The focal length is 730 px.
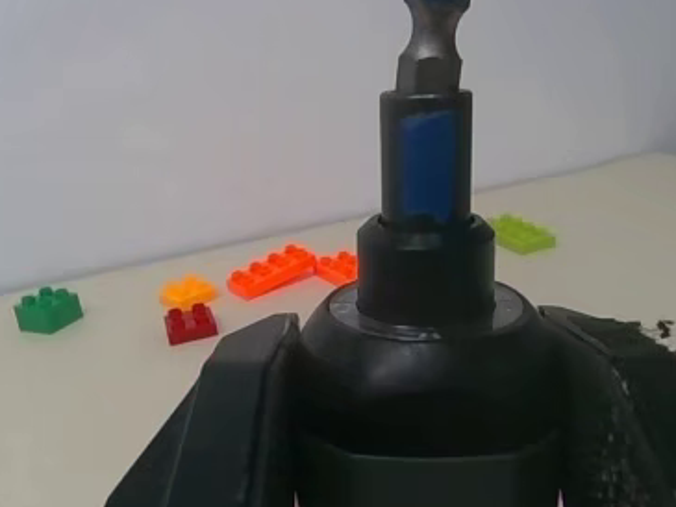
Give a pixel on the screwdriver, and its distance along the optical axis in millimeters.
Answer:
[419, 435], 78 millimeters

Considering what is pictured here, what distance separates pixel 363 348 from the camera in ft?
0.266

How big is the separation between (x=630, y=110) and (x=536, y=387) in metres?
0.772

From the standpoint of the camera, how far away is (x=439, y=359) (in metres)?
0.078

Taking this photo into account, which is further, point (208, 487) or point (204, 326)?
point (204, 326)

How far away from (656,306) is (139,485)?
0.429 m

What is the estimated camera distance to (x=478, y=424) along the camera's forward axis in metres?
0.078

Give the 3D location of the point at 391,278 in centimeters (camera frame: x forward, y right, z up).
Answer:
(8.2, 0.6, -0.3)

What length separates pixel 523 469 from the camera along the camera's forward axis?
80 mm

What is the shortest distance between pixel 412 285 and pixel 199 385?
0.083 ft

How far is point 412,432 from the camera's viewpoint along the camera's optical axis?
3.07 inches

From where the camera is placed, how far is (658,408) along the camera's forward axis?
2.66 inches

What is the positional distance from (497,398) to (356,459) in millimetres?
17

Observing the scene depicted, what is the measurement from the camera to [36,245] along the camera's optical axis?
0.592 m

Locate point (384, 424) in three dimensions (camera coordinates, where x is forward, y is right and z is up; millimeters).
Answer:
(79, 5, -19)

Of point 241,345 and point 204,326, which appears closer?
point 241,345

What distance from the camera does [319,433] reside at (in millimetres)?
83
